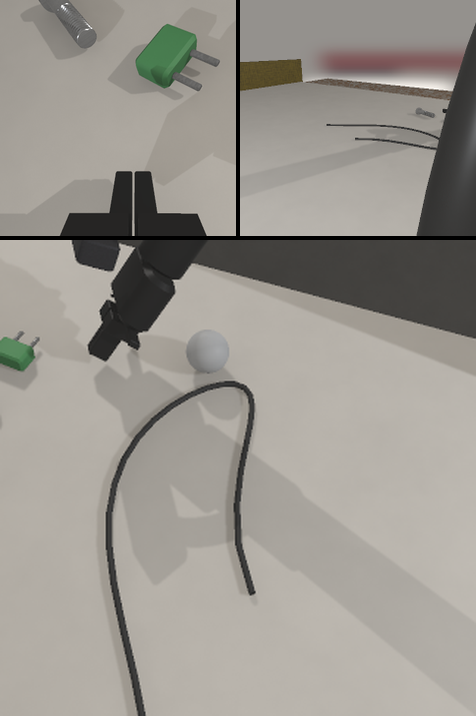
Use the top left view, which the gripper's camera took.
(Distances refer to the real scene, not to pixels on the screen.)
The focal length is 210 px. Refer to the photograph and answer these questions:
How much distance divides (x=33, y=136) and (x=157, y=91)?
0.089 m

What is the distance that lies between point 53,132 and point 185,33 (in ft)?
0.345

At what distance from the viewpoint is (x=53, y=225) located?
118 millimetres

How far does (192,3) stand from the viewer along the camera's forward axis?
0.150 metres

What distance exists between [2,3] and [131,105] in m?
0.190

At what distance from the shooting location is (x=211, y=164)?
0.344 feet

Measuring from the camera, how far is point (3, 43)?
195mm

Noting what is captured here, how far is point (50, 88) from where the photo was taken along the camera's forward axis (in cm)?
15.8

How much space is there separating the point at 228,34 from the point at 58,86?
124mm

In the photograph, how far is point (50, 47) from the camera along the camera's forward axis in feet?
0.574

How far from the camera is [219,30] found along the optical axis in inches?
5.28

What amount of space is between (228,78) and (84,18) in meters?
0.126

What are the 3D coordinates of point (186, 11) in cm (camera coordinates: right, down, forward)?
(5.1, -7.9, 14.9)

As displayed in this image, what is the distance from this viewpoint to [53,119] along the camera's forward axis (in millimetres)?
146

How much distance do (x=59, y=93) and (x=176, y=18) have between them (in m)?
0.102

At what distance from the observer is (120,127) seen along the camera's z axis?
0.129m

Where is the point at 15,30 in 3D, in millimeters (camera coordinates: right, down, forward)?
(-95, -81, 198)

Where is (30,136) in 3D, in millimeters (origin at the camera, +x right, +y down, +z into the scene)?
(-59, 13, 146)
